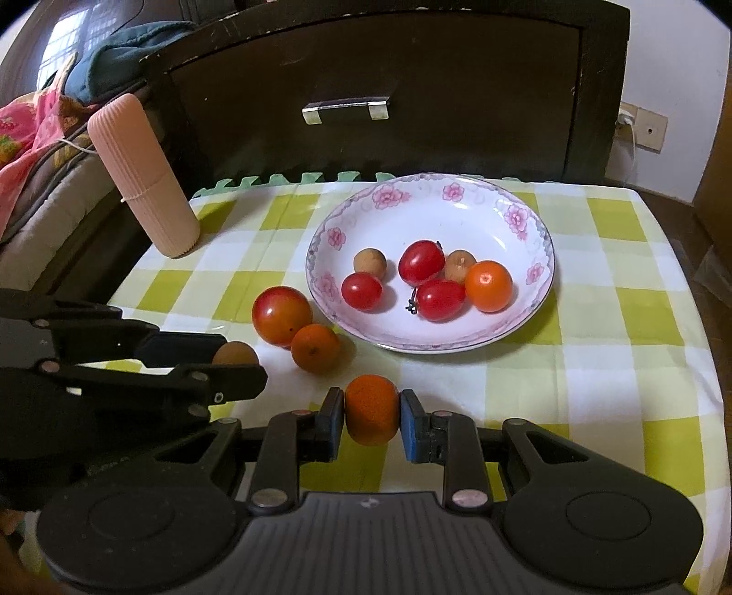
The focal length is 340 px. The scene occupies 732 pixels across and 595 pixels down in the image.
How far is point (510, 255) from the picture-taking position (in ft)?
0.817

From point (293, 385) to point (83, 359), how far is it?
0.465 ft

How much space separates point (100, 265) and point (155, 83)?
249mm

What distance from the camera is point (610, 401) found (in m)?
0.178

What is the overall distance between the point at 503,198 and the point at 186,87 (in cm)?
39.1

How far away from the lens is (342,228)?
28.2 cm

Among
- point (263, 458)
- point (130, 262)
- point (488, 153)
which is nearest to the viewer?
point (263, 458)

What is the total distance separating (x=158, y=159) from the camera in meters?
0.258

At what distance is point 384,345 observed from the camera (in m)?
0.198

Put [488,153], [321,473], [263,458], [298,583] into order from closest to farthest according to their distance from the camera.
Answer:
[298,583], [263,458], [321,473], [488,153]

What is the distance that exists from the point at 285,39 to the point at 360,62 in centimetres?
8.3

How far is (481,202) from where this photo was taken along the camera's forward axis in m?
0.275

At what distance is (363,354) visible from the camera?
23.5 cm

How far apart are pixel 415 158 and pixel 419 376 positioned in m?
0.244

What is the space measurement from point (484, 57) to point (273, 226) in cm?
27.0

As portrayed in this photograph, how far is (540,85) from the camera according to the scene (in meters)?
0.231

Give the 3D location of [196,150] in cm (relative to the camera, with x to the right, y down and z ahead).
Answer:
(-24.0, -23.3, 38.7)

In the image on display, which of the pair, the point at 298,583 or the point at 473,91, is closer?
the point at 298,583

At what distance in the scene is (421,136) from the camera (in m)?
0.316

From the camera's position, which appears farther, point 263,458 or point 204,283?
point 204,283

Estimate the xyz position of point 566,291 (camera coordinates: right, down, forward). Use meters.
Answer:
(0.152, -0.021, 0.233)

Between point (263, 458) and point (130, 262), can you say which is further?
point (130, 262)

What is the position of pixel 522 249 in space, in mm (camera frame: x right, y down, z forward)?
(119, -54, 243)
